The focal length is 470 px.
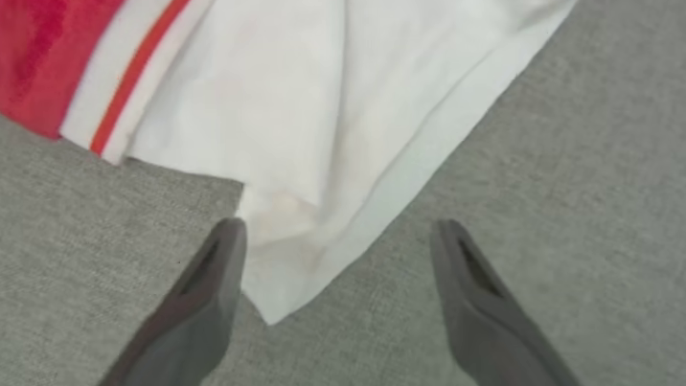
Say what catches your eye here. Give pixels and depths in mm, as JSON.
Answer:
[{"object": "garment", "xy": [257, 57], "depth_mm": 128}]

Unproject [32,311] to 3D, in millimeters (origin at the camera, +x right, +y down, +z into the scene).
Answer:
(-86, 33, 125)

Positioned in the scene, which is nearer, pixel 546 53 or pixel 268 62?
pixel 268 62

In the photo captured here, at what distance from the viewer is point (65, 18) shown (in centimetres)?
11.9

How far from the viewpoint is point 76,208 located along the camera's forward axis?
12.6 cm

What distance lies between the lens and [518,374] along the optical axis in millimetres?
69

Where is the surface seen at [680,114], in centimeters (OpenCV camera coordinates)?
(11.1, -2.6, 15.5)

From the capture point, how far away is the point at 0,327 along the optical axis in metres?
0.124

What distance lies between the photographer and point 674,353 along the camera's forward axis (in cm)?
15.1

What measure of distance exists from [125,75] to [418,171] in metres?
0.085

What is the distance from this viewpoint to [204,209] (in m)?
0.131

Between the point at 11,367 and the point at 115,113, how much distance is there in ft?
0.252

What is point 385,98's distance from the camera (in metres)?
0.135

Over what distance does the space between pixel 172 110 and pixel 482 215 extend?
95 millimetres

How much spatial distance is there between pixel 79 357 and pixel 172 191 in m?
0.054

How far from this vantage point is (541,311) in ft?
0.472

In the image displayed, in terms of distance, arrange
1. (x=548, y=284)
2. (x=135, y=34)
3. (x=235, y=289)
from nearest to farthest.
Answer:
(x=235, y=289), (x=135, y=34), (x=548, y=284)

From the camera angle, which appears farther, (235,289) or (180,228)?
(180,228)
